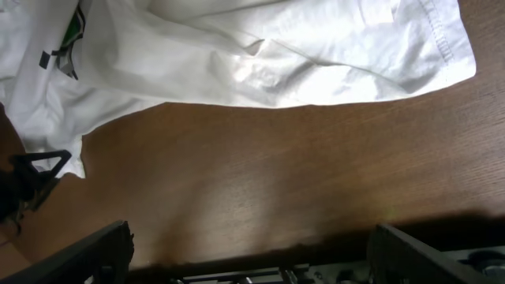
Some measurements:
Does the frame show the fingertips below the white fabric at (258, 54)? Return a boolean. True
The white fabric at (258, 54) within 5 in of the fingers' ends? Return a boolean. False
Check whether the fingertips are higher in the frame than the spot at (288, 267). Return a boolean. True
